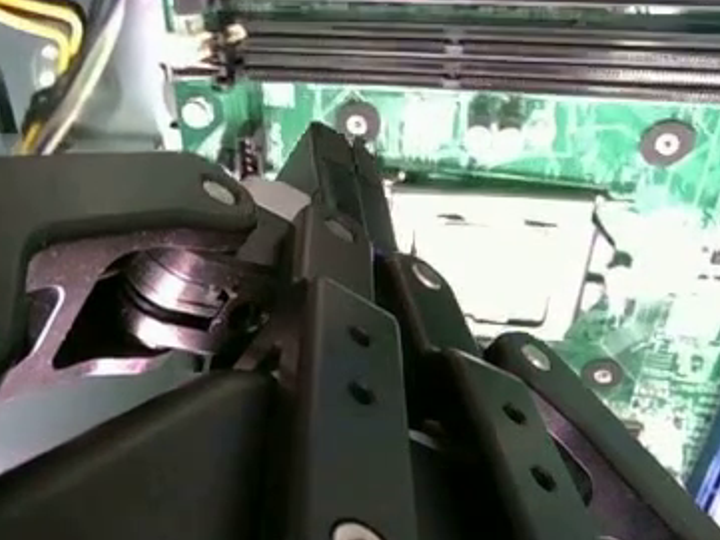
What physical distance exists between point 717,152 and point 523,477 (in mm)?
139

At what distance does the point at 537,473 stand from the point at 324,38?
0.427 ft

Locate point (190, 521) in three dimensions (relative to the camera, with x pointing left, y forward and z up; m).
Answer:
(0.015, 0.069, -0.023)

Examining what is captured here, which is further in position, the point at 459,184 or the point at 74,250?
the point at 459,184

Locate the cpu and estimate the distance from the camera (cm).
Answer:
[499,258], 22.0 cm

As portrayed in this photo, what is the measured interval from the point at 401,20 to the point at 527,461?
0.126m

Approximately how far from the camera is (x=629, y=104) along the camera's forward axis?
0.649 feet

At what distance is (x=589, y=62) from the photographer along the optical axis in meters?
0.189

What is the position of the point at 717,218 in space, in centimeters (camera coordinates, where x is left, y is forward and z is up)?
(-8.9, 21.0, 1.3)

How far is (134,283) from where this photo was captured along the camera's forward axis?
0.115m

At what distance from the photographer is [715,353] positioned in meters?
0.234

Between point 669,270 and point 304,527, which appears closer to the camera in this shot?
point 304,527

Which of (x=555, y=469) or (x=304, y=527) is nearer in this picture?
(x=304, y=527)

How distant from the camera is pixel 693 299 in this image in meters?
0.225

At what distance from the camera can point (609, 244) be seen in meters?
0.217

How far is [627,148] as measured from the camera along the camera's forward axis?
20.4 centimetres

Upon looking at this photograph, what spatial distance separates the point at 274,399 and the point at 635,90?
134 millimetres

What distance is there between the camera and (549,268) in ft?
0.723
